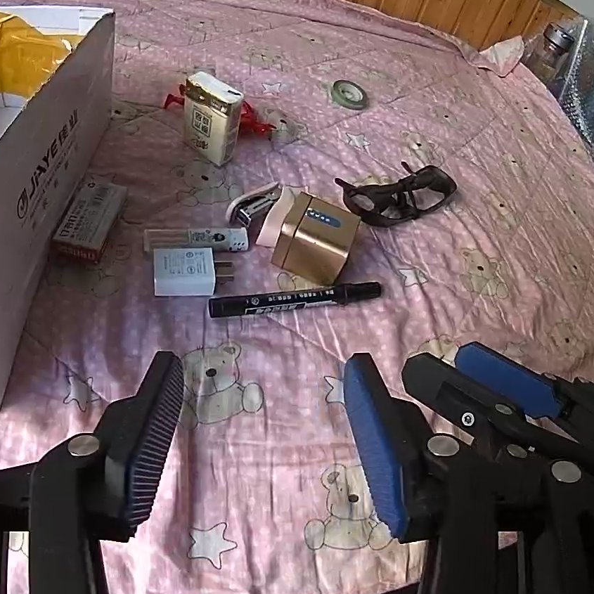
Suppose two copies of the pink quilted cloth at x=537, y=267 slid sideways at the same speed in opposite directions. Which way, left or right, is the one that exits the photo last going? left
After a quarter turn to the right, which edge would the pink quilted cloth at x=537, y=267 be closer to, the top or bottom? bottom
